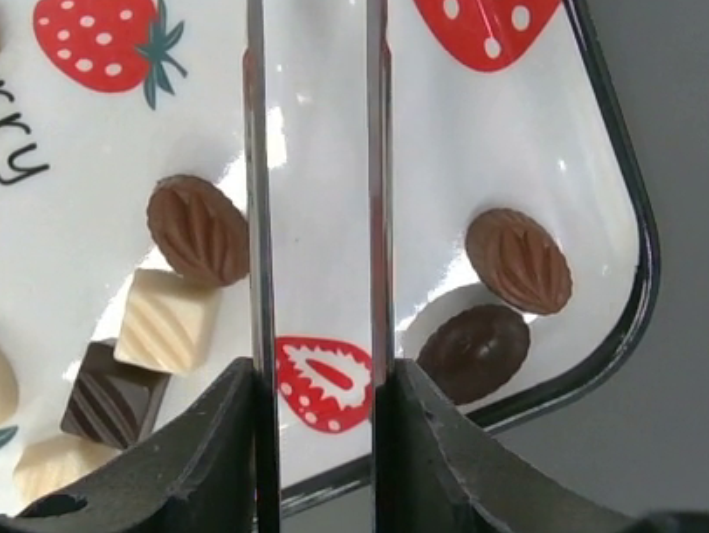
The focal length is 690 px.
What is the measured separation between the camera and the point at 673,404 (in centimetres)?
22.6

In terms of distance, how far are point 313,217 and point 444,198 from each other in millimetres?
39

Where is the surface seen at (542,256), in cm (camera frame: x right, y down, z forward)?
(5.5, -0.3, 20.0)

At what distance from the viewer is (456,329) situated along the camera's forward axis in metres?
0.20

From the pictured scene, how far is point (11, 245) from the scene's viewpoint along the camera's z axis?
0.662 feet

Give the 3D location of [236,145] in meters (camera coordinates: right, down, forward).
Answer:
(-0.034, -0.035, 0.200)

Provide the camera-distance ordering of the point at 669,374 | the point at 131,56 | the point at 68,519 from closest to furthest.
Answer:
the point at 68,519 → the point at 131,56 → the point at 669,374

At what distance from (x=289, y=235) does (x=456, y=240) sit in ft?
0.17

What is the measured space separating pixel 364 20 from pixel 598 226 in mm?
90

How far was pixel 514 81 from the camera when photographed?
0.651 ft

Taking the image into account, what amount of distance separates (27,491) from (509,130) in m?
0.18

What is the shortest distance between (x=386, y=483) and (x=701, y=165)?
5.76 inches

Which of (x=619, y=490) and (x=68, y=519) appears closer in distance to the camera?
(x=68, y=519)

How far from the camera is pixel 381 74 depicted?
0.20m

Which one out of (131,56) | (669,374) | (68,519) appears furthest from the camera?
(669,374)

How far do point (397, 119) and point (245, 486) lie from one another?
0.12m

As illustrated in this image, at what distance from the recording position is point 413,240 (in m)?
0.21

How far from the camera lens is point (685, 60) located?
0.669 feet

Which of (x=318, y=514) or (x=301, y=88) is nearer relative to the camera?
(x=301, y=88)

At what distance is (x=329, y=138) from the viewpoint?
20.0 centimetres

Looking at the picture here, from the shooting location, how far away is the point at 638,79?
0.669ft

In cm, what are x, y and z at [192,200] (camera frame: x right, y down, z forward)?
(-4.6, -1.9, 19.5)
